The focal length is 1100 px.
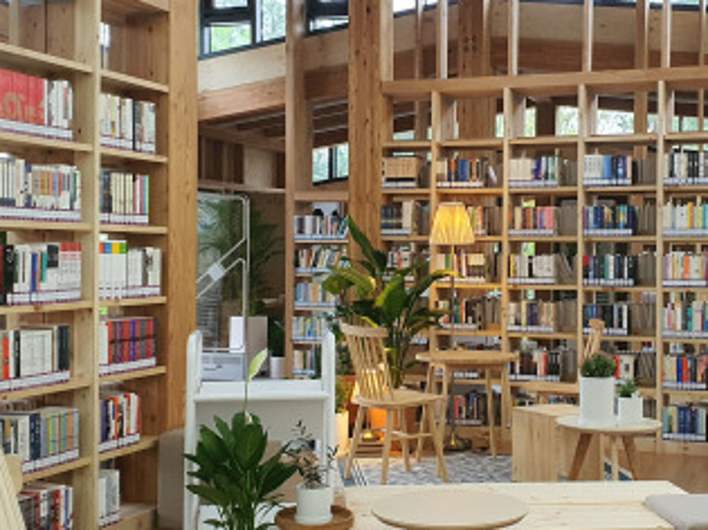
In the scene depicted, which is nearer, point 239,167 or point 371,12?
point 371,12

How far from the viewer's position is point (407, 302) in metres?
7.76

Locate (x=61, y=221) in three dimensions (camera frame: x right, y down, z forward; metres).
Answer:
(-1.34, -0.20, 5.20)

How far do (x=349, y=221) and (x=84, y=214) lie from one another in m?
3.09

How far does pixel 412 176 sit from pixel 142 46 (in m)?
3.13

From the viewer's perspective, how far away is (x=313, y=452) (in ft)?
13.8

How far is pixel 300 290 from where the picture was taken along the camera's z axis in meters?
10.9

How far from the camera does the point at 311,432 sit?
4615 millimetres

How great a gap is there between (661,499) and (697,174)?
14.5 ft

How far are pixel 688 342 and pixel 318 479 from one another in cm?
506

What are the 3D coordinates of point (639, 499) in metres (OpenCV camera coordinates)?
(1.14, 0.94, 4.30)

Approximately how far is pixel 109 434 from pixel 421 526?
8.21 feet

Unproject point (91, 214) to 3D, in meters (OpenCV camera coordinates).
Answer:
(-1.26, -0.24, 5.40)

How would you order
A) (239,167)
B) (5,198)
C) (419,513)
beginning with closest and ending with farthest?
(419,513) < (5,198) < (239,167)

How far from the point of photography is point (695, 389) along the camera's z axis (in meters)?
7.95

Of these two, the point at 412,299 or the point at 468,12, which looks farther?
the point at 468,12

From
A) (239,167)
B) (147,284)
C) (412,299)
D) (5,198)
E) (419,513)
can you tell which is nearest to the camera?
(419,513)

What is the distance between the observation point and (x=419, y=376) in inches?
342

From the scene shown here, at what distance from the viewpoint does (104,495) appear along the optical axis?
17.9ft

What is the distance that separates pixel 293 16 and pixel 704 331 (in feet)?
18.9

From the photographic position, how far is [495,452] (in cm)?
800

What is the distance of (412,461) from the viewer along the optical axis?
25.2ft

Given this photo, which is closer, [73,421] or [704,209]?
[73,421]
